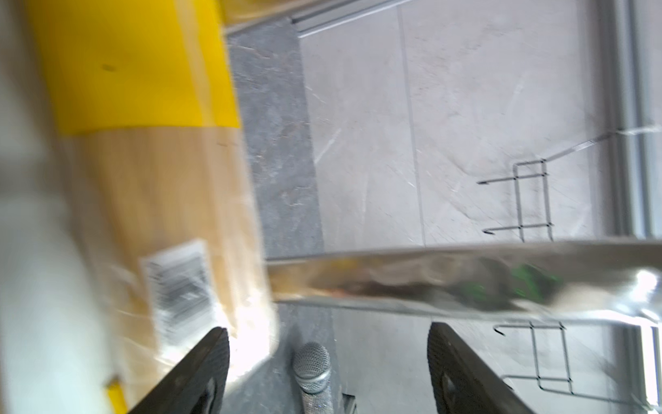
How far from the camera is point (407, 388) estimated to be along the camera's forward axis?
22.26 inches

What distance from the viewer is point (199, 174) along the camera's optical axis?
4.65 inches

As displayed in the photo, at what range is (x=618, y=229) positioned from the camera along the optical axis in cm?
40.6

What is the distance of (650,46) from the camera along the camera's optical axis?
349 millimetres

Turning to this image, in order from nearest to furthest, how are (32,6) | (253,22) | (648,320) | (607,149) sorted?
(32,6)
(648,320)
(253,22)
(607,149)

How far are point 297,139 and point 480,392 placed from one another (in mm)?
407

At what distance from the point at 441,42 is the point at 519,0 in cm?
12.0

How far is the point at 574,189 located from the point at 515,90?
0.559 feet

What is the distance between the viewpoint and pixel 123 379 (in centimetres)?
11.3

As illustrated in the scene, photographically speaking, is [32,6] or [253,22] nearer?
[32,6]

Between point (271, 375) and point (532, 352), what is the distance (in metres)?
0.431

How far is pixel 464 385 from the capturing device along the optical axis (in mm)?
75

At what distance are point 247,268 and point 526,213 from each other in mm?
472

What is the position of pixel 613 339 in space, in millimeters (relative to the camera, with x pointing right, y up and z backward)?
(433, -188, -430)

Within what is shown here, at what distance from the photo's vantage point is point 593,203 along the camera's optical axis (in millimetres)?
413

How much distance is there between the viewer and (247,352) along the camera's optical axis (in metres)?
0.137

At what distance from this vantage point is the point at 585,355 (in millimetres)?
446

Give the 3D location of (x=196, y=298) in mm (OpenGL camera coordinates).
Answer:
(-56, -35, -115)

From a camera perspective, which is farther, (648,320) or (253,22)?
(253,22)

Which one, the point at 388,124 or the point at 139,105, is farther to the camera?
the point at 388,124

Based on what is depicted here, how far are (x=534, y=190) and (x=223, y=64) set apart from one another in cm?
48.7

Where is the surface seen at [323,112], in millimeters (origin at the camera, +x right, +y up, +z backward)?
(-16, 179, -532)

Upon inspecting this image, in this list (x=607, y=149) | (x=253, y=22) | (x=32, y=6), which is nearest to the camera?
(x=32, y=6)
